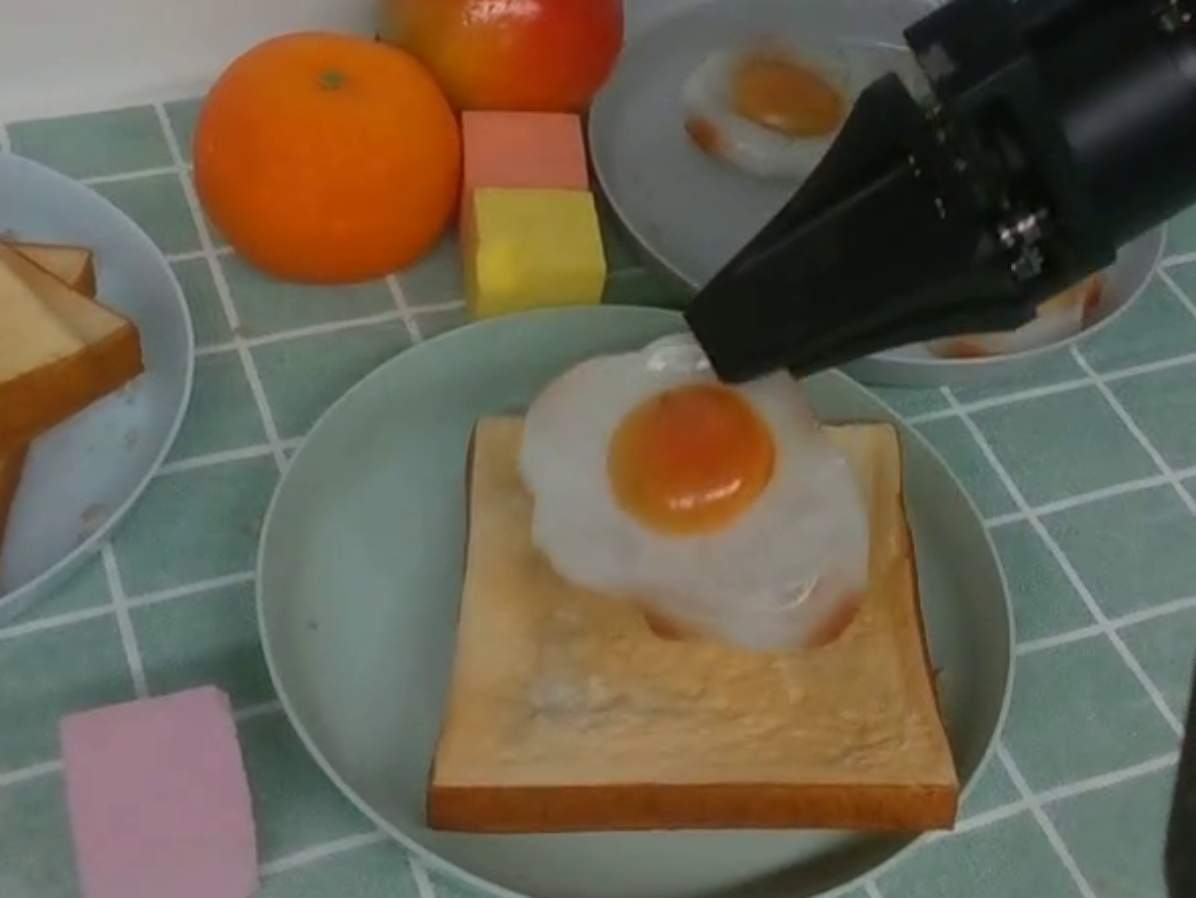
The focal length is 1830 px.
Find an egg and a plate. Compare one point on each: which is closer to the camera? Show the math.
Egg: pixel (698, 493), depth ≈ 42.1 cm
Plate: pixel (351, 592), depth ≈ 47.2 cm
Compare the depths: 42.1 < 47.2
Closer: egg
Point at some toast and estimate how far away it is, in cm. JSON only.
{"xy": [678, 716], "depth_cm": 40.2}
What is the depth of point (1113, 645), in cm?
49.7
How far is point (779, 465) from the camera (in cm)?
43.4
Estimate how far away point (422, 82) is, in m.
0.543
